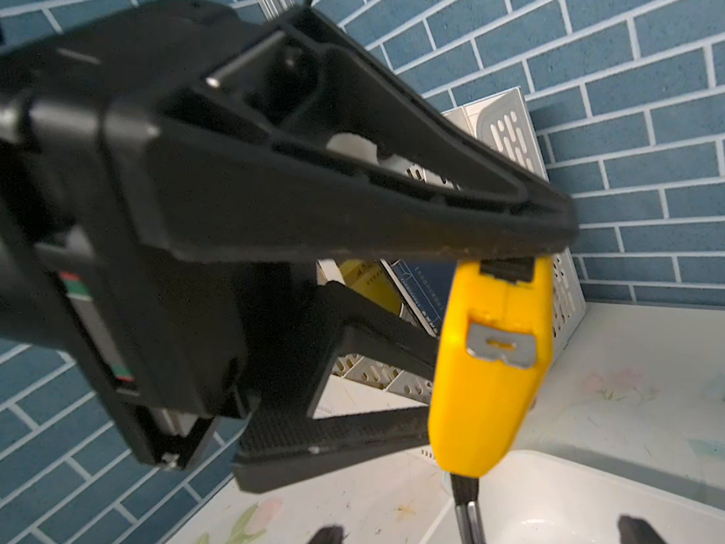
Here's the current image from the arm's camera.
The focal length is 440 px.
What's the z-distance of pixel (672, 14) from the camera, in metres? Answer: I'd say 0.369 metres.
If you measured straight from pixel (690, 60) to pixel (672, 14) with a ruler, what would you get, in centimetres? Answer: Roughly 4.3 centimetres.
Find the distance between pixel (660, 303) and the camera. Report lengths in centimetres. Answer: The depth is 49.6 centimetres.
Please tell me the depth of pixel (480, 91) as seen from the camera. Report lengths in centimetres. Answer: Depth: 56.9 centimetres.
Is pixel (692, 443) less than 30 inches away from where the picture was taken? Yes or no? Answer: Yes
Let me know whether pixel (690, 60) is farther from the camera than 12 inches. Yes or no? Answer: Yes
